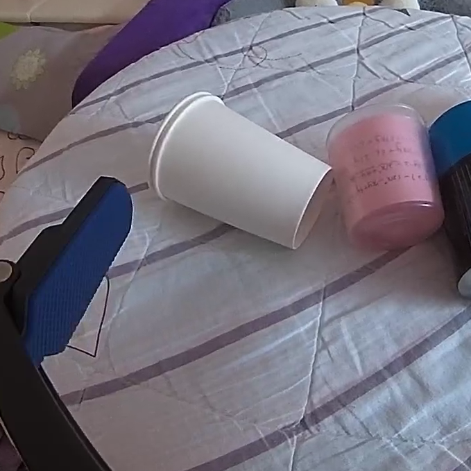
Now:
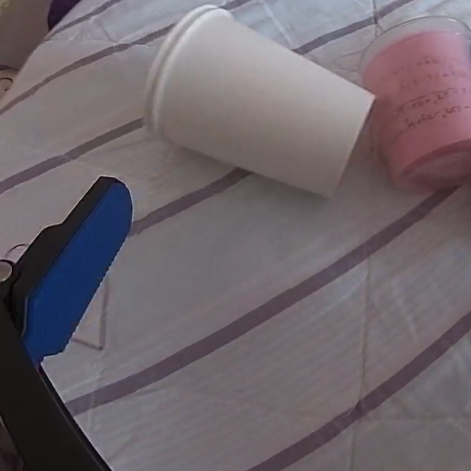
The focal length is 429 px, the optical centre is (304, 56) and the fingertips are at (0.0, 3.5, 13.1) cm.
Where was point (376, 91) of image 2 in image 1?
[334, 164]
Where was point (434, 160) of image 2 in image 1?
[376, 220]
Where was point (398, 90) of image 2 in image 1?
[352, 163]
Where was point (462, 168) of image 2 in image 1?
[405, 228]
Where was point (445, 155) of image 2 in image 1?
[385, 215]
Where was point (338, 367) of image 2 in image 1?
[289, 386]
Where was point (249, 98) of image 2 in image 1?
[228, 166]
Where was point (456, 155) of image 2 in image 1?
[395, 215]
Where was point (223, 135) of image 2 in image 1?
[207, 196]
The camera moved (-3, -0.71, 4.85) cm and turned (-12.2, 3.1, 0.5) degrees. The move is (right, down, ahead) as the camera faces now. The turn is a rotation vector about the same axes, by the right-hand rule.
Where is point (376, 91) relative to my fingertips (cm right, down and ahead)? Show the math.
In image 1: (334, 164)
Lens distortion: small
With the camera's turn undone = (334, 164) rotated by (12.2, -3.1, -0.5) degrees = (311, 70)
Parallax in x = 311 − 376 = -65 px
Pixels from centre = 311 − 304 = 7 px
Depth = (focal length × move right − pixels from centre × move ahead) / parallax = (429 × (-3) − 7 × 4.85) / (-65) = (-1287 − 33.95) / (-65) = -1320.95 / (-65) = 20.3 cm
Right of the camera = (x − centre x) × depth / focal length = (376 − 304) × 20.3 / 429 = 3.4 cm
Down from the camera = (y − centre y) × depth / focal length = (91 − 56) × 20.3 / 429 = 1.7 cm
From the fingertips = (right, down, depth) − fingertips = (3.4, 1.7, 20.3) − (0.0, 3.5, 13.1) = (3.4, -1.8, 7.2) cm
Between the fingers? no
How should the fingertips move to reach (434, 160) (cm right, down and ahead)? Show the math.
In image 1: (376, 220)
Lens distortion: large, but it has little effect on this depth
With the camera's turn undone = (376, 220) rotated by (12.2, -3.1, -0.5) degrees = (350, 121)
Parallax in x = 350 − 434 = -84 px
Pixels from centre = 350 − 304 = 46 px
Depth = (focal length × move right − pixels from centre × move ahead) / parallax = (429 × (-3) − 46 × 4.85) / (-84) = (-1287 − 223.1) / (-84) = -1510.1 / (-84) = 18.0 cm
Right of the camera ≈ 5.7 cm
Down from the camera ≈ 4.6 cm
From the fingertips = (right, down, depth) − fingertips = (5.7, 4.6, 18.0) − (0.0, 3.5, 13.1) = (5.7, 1.1, 4.9) cm
Between the fingers? no
